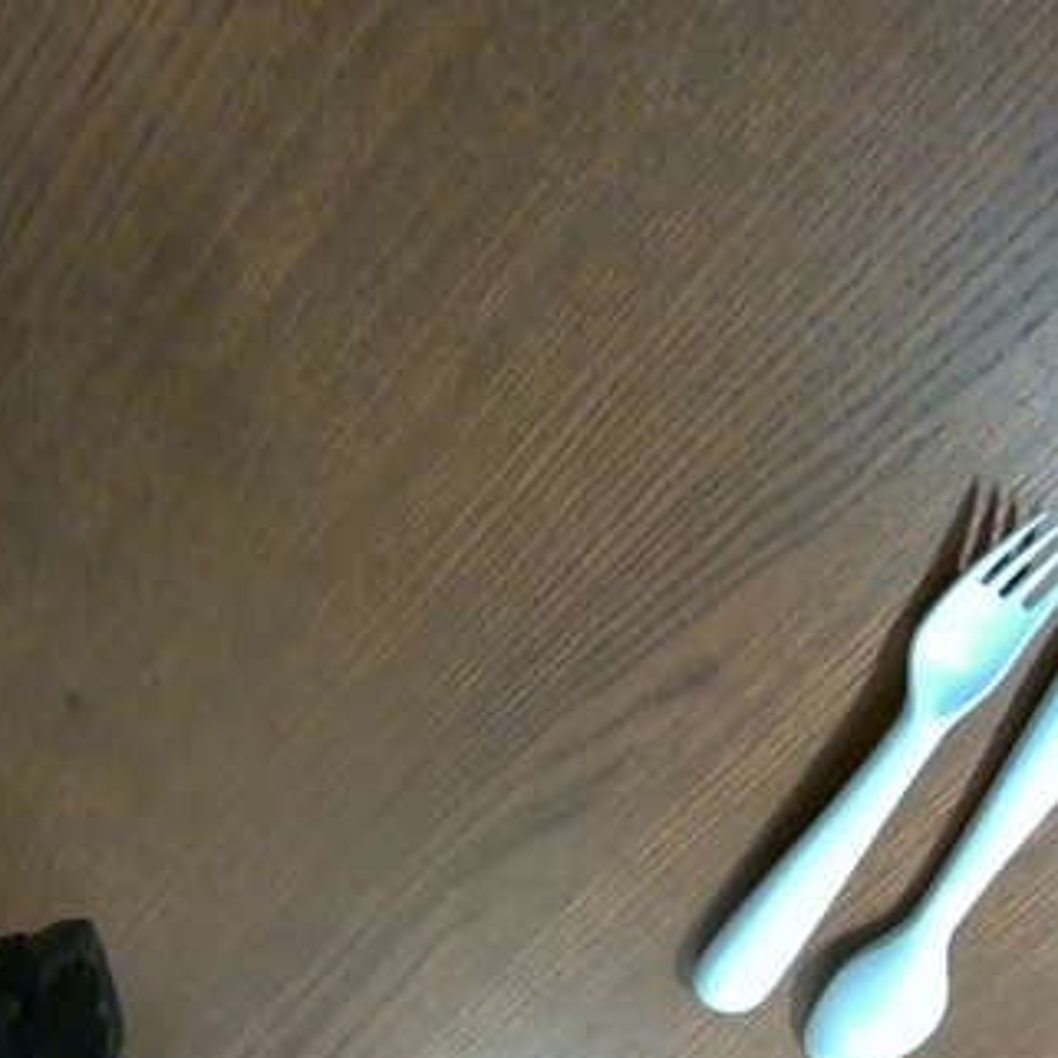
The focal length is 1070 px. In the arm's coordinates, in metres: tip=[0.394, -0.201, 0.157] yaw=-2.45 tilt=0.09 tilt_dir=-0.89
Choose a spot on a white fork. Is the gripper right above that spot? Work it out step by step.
White fork: at (980, 624)
Spot straight below the gripper: (633, 508)
Offset right in the image ≈ 0.083 m
Offset up in the image ≈ -0.027 m
Image right, in the arm's axes = (cos(yaw), sin(yaw)) = (cos(-2.45), sin(-2.45)) = (-0.770, -0.638)
Image up, in the arm's axes = (-sin(yaw), cos(yaw)) = (0.638, -0.770)
Move = offset right * image right + offset up * image up = 0.083 * (-0.770, -0.638) + (-0.027) * (0.638, -0.770) = (-0.081, -0.032) m
Goal = tip + move = (0.394, -0.201) + (-0.081, -0.032) = (0.313, -0.233) m
Distance to move = sqrt((-0.081)^2 + (-0.032)^2) = 0.087 m
Lined up (within 0.02 m)? 0.087 >= 0.02, so no
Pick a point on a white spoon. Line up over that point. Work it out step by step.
White spoon: at (884, 993)
Spot straight below the gripper: (633, 508)
Offset right in the image ≈ 0.070 m
Offset up in the image ≈ -0.136 m
Image right, in the arm's axes = (cos(yaw), sin(yaw)) = (cos(-2.45), sin(-2.45)) = (-0.770, -0.638)
Image up, in the arm's axes = (-sin(yaw), cos(yaw)) = (0.638, -0.770)
Move = offset right * image right + offset up * image up = 0.070 * (-0.770, -0.638) + (-0.136) * (0.638, -0.770) = (-0.141, 0.060) m
Goal = tip + move = (0.394, -0.201) + (-0.141, 0.060) = (0.253, -0.141) m
Distance to move = sqrt((-0.141)^2 + 0.060^2) = 0.153 m
Already lined up (within 0.02 m)? 0.153 >= 0.02, so no
